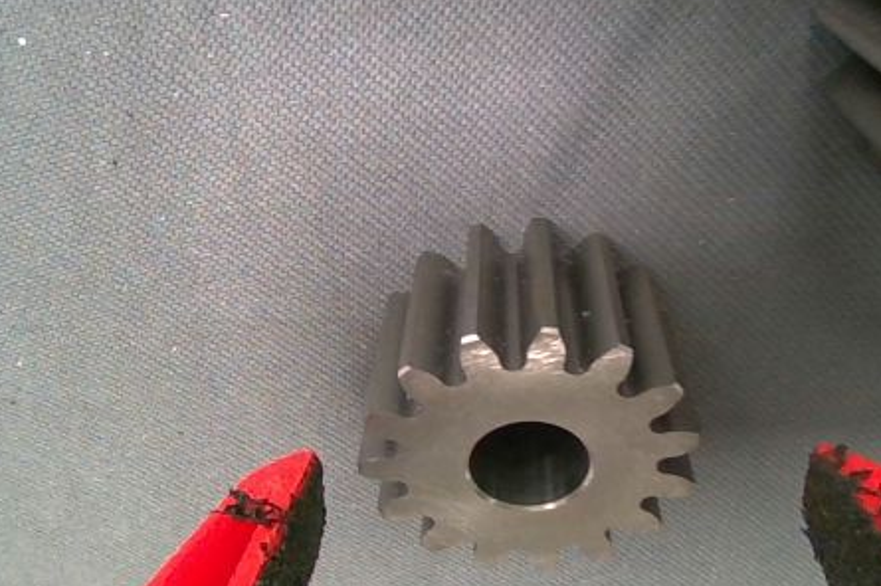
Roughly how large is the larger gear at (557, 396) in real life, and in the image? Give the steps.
Actual size: about 3.7 cm
Edge pixels: (374, 372), (684, 413)
Size in the image = sqrt((684 - 374)^2 + (413 - 372)^2) = 313 px
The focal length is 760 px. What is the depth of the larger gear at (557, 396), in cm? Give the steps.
Depth = focal length * actual size / size in the image = 760 * 3.7 / 313 = 9.0 cm
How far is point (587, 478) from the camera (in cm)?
9.2
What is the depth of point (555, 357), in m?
0.082
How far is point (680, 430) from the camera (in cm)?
8.8
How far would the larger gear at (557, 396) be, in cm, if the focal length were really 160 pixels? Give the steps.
Depth = focal length * actual size / size in the image = 160 * 3.7 / 313 = 1.9 cm
